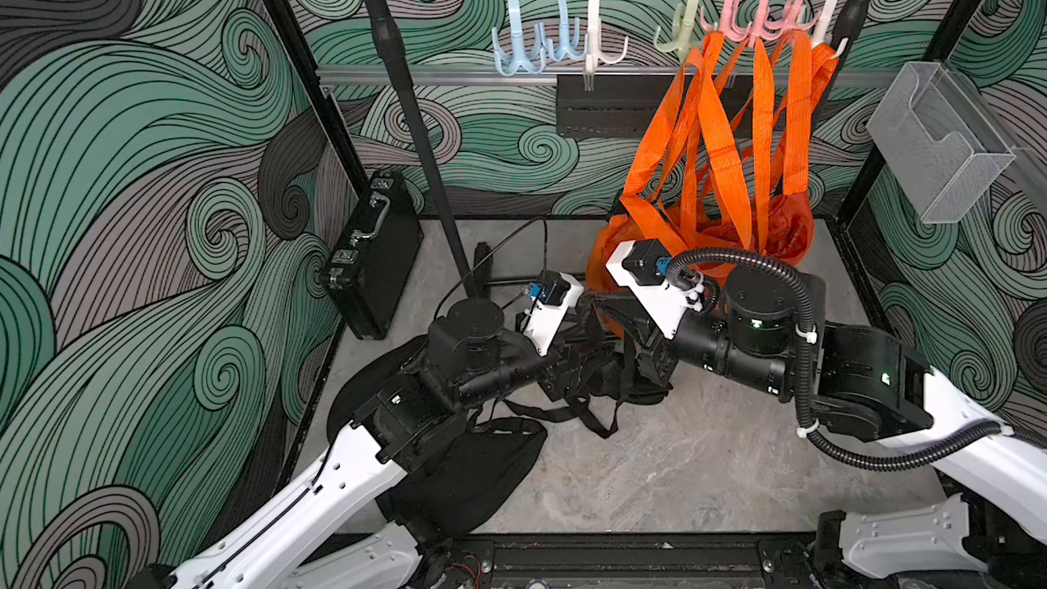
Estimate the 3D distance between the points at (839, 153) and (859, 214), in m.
0.187
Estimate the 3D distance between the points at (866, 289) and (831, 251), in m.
0.118
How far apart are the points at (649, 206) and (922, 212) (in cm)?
49.0
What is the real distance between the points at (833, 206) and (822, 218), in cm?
4.2
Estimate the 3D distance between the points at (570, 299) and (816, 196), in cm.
94.4
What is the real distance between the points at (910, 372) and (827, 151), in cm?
86.9
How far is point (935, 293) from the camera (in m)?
0.968
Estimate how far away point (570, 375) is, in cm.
56.8
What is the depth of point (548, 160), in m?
1.167
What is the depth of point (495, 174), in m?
1.206
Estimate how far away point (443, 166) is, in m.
1.167
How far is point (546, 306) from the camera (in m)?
0.537
